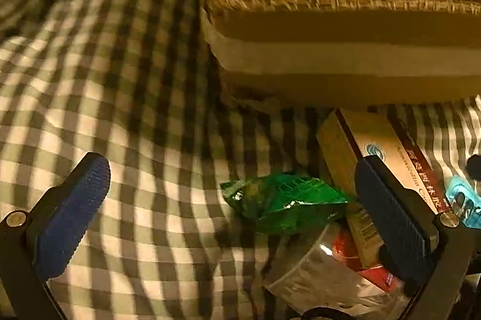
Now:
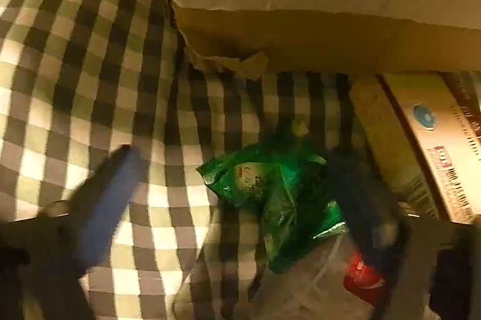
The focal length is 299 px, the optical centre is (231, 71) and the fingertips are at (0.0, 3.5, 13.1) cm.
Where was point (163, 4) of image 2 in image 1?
[201, 57]
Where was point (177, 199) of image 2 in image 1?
[211, 198]
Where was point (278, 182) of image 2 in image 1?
[276, 193]
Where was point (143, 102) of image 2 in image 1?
[186, 129]
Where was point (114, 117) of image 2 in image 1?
[167, 139]
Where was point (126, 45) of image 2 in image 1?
[172, 87]
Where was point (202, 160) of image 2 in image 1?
[228, 172]
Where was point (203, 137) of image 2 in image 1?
[228, 154]
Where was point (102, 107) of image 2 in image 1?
[159, 132]
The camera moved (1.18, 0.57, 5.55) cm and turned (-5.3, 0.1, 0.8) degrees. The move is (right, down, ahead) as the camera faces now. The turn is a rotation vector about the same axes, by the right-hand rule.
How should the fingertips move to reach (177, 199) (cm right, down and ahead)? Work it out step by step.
Same point in image 1: (211, 198)
Lens distortion: too large to triangulate
Estimated depth ≈ 11.6 cm
Right of the camera ≈ -2.3 cm
Down from the camera ≈ 5.4 cm
From the fingertips = (right, down, depth) - fingertips = (-2.3, 5.4, 11.6) - (0.0, 3.5, 13.1) = (-2.3, 1.9, -1.5) cm
Between the fingers? maybe
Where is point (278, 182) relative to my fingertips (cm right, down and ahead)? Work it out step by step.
Same point in image 1: (276, 193)
Lens distortion: too large to triangulate
Estimated depth ≈ 12.5 cm
Right of the camera ≈ 2.1 cm
Down from the camera ≈ 4.9 cm
From the fingertips = (right, down, depth) - fingertips = (2.1, 4.9, 12.5) - (0.0, 3.5, 13.1) = (2.1, 1.4, -0.6) cm
Between the fingers? maybe
